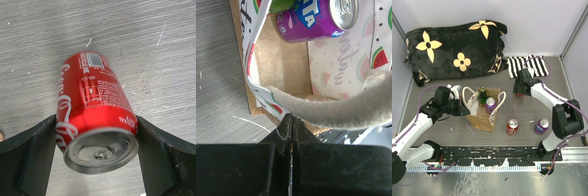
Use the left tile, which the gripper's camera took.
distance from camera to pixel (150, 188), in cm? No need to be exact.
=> Pixel (150, 188) sits about 10 cm away.
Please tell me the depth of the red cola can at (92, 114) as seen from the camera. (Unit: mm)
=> Roughly 112 mm.
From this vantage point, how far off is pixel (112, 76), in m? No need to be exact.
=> I'd say 0.16 m.
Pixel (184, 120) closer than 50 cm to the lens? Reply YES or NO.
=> YES.
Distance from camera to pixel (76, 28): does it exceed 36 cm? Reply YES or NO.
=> NO.
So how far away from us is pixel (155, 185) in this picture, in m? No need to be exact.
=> I'd say 0.09 m.
